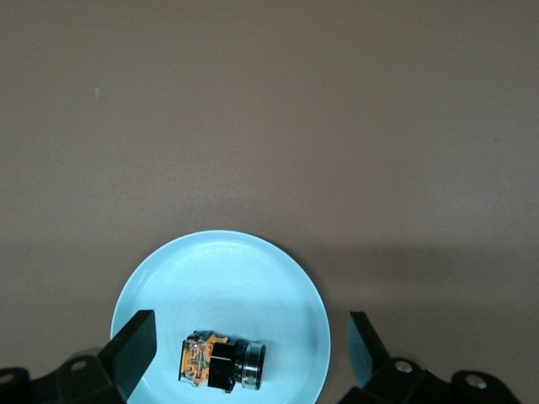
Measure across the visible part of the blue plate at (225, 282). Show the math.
Actual size ≈ 18.2 cm
Edges: (114, 317), (326, 317)
Size in pixels = 326 − 114 = 212 px
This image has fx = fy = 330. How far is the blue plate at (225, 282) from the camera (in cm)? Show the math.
Distance = focal length × actual size / size in pixels = 330 × 18.2 / 212 = 28.3 cm
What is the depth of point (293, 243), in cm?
29.1
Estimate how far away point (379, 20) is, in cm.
29.7
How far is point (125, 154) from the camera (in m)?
0.305
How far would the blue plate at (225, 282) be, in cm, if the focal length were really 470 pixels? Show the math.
Distance = focal length × actual size / size in pixels = 470 × 18.2 / 212 = 40.3 cm
